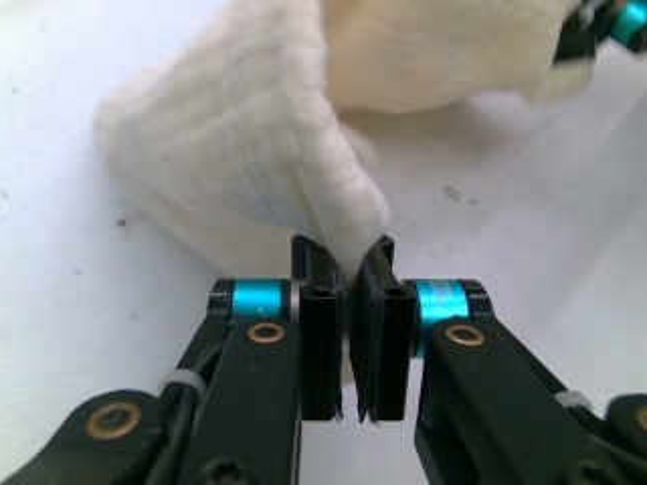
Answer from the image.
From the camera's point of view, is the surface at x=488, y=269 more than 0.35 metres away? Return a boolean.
false
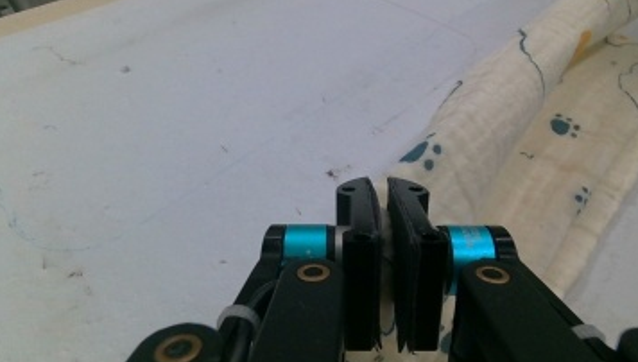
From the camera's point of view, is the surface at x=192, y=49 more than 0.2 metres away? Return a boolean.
true
